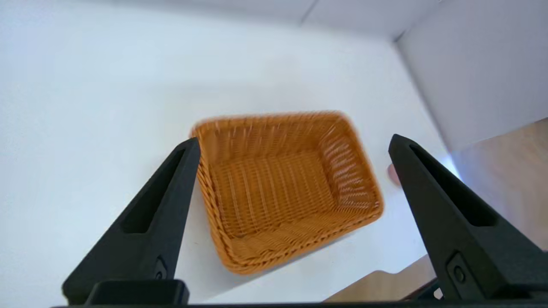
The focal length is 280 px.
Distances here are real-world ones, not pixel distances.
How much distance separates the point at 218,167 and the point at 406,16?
71.2 centimetres

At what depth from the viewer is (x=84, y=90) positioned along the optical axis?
37.5cm

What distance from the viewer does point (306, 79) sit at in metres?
0.61

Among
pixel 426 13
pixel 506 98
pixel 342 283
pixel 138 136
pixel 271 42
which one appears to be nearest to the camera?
pixel 138 136

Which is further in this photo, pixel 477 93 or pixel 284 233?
pixel 477 93

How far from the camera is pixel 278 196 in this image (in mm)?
454

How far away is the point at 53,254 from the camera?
0.980 ft

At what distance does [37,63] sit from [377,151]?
624 millimetres

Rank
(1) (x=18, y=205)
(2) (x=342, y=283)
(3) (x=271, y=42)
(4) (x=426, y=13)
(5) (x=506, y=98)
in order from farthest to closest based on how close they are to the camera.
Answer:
(4) (x=426, y=13) → (5) (x=506, y=98) → (3) (x=271, y=42) → (2) (x=342, y=283) → (1) (x=18, y=205)

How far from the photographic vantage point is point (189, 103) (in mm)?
447

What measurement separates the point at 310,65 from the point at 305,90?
0.08 meters

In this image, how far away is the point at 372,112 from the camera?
2.255 feet

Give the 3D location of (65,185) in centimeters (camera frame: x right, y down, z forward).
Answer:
(-25.4, 3.2, 32.6)

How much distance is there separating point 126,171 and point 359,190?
0.36 meters

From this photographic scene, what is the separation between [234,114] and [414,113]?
0.56 m

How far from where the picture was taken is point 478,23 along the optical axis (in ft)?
2.28

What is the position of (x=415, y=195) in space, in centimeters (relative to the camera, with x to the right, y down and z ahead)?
(5.2, 1.4, 10.5)

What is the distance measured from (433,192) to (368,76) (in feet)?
2.32

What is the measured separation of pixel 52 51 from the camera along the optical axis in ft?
1.22

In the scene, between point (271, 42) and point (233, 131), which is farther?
point (271, 42)

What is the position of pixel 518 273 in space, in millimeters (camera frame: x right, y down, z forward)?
(56, 27, 64)

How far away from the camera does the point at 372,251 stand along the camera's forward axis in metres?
0.52

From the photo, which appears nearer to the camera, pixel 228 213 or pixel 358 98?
pixel 228 213
